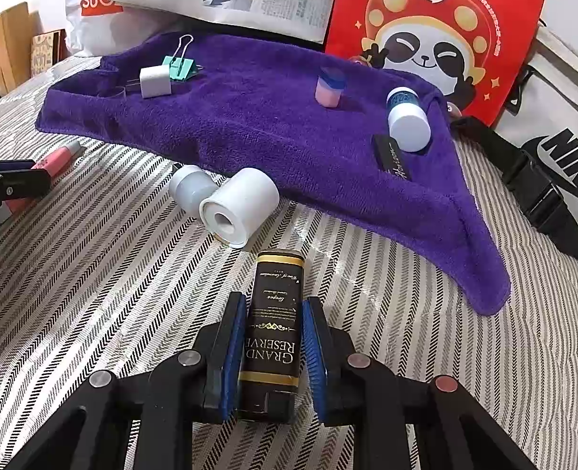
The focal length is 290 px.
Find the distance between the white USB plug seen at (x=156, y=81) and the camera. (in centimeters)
21.9 cm

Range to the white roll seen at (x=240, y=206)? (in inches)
5.2 in

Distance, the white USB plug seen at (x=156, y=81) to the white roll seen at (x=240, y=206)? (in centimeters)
18.1 cm

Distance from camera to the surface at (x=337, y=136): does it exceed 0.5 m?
no

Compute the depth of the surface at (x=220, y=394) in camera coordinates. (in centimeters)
6.5 cm

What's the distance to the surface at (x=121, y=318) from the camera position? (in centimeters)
11.2 cm

